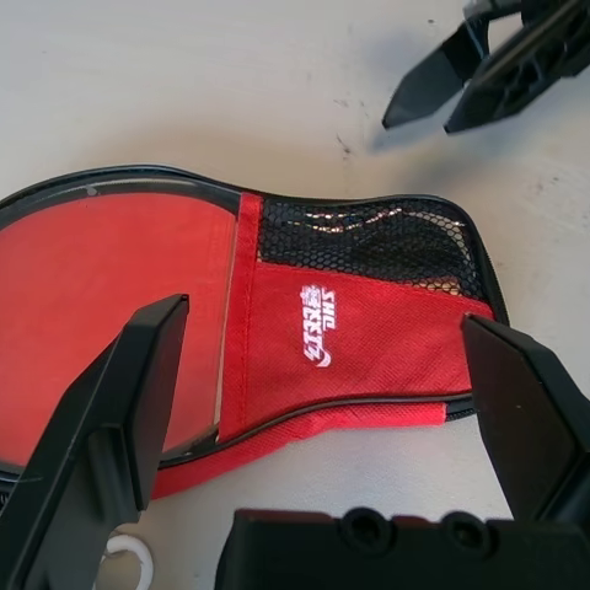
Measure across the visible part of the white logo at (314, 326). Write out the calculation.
True size ≈ 1.4 cm
Edges: (303, 327), (335, 325)
Size in the image = √((335 - 303)² + (327 - 325)²) = 32 px
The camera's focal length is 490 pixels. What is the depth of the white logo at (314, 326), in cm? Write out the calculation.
Distance = focal length · true size / size in the image = 490 · 1.4 / 32 = 21.4 cm
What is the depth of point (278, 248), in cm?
24.1
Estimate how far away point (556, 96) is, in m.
0.329
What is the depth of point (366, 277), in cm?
22.5
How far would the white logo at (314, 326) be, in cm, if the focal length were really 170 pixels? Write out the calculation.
Distance = focal length · true size / size in the image = 170 · 1.4 / 32 = 7.4 cm
